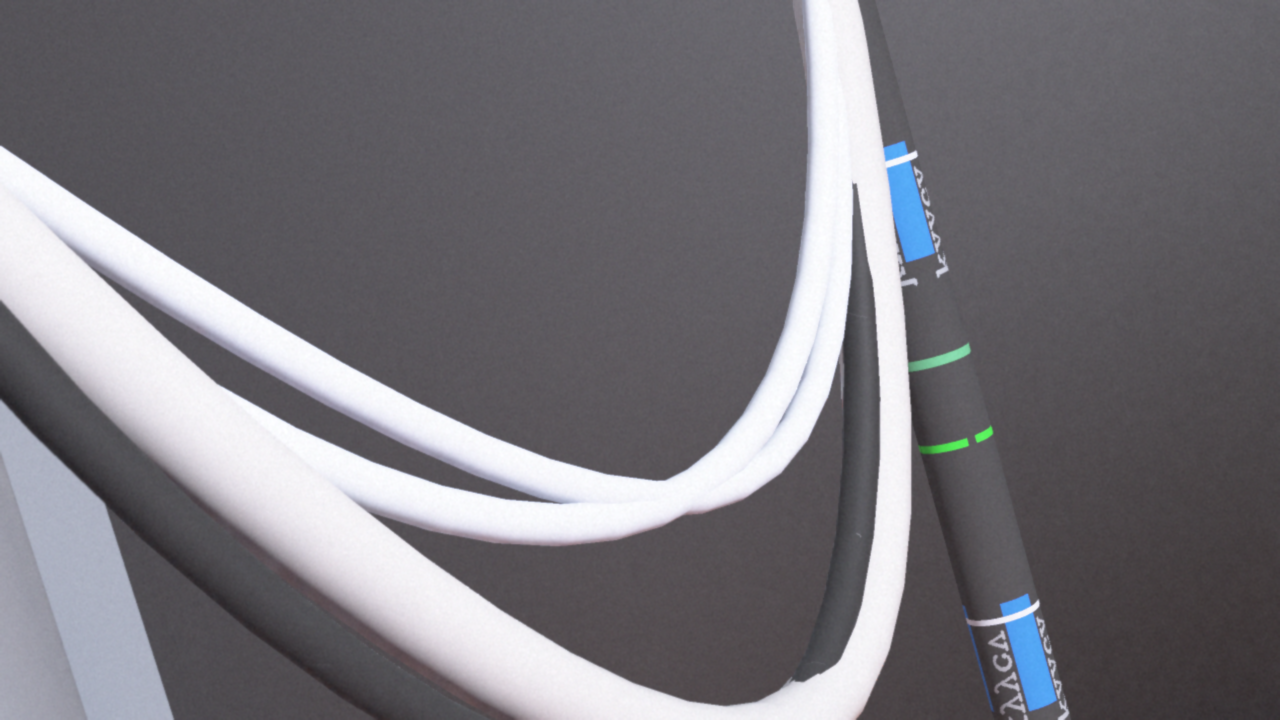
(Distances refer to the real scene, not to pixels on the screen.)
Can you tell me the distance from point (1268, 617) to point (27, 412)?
770 millimetres

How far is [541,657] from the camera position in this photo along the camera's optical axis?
0.331 meters

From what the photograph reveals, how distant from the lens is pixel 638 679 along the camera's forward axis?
37.47 inches

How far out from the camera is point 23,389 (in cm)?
25.8

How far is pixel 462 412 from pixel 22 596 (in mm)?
701

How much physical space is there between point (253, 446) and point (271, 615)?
0.067ft

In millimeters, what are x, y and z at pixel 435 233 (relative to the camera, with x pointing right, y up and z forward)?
(-79, 49, 929)

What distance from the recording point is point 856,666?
1.394 feet

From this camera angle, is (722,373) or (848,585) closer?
(848,585)

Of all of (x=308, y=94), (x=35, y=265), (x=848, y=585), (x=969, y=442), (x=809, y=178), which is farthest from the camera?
(x=308, y=94)

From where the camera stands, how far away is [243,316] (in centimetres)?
29.3

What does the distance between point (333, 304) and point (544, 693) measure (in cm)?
61.2

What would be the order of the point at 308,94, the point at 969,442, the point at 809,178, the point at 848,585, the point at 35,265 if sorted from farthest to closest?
1. the point at 308,94
2. the point at 969,442
3. the point at 809,178
4. the point at 848,585
5. the point at 35,265

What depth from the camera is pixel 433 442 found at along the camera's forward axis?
0.326 metres

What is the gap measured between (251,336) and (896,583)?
184mm

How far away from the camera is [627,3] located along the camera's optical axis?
3.018ft

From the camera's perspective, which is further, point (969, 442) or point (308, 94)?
point (308, 94)

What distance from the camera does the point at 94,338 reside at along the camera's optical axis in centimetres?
26.4

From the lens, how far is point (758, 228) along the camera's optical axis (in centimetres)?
93.1

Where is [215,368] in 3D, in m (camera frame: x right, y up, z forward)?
(-0.165, -0.003, 0.933)

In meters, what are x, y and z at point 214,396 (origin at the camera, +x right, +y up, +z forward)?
(-0.049, -0.004, 0.279)

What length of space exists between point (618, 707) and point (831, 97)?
0.554 feet
